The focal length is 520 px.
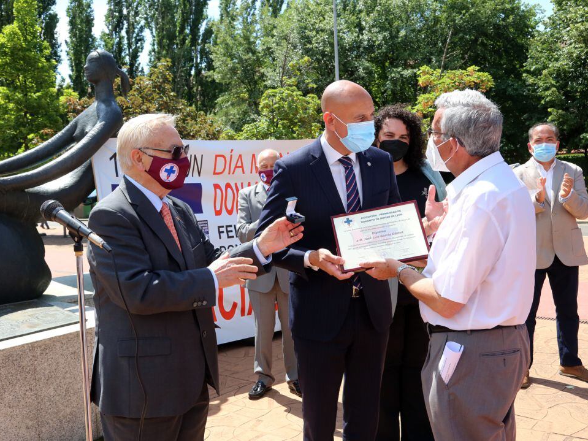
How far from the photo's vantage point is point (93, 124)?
4.52 metres

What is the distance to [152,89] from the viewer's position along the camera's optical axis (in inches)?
597

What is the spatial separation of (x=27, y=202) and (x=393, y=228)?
3106mm

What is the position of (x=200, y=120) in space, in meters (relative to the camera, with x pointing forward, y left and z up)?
(15.38, 2.76, 2.95)

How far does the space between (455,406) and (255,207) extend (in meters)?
3.39

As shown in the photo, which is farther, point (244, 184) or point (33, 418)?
point (244, 184)

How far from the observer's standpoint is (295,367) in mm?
5055

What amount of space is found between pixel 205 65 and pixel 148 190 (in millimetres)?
39062

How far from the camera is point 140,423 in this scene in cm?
217

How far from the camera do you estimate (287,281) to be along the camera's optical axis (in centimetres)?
511

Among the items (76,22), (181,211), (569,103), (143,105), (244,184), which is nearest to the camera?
(181,211)

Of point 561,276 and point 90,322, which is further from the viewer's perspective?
point 561,276

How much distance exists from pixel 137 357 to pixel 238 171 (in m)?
4.57

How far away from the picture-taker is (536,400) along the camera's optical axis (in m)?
4.42

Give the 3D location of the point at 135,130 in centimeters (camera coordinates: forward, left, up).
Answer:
(228, 70, 39)

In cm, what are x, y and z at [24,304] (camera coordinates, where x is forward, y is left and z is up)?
(405, 210, -66)

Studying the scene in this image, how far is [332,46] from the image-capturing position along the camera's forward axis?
2970cm

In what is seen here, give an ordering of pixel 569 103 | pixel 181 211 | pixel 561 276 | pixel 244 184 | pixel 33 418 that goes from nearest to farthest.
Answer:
1. pixel 181 211
2. pixel 33 418
3. pixel 561 276
4. pixel 244 184
5. pixel 569 103

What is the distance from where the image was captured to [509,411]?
2.22m

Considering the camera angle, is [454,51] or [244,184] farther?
[454,51]

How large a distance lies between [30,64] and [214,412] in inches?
864

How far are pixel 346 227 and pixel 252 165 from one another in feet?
14.0

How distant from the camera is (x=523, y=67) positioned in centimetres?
3210
